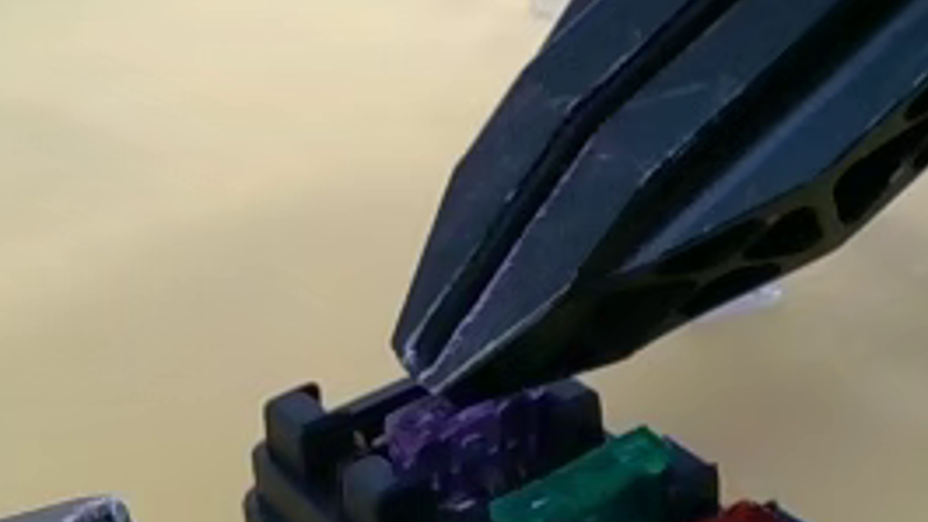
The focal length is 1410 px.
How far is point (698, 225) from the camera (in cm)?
12.9
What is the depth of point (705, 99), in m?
0.125
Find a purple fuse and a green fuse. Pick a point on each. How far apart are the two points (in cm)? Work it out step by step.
Purple fuse: pixel (485, 450), depth ≈ 14.8 cm
Green fuse: pixel (579, 520), depth ≈ 13.4 cm
Gap across the image ≈ 1.1 cm
Depth gap = 14.8 - 13.4 = 1.4 cm
Distance = √(gap across the image² + depth gap²) = √(1.1² + 1.4²) = 1.8 cm
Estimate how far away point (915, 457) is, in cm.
20.2
